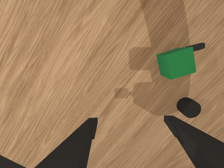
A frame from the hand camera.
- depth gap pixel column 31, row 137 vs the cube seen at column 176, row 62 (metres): 0.096
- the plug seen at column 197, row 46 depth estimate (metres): 0.255
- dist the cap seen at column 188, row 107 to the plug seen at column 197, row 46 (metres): 0.137
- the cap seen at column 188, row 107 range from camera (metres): 0.272
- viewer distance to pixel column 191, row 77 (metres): 0.285
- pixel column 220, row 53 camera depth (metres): 0.271
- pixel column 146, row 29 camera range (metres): 0.256
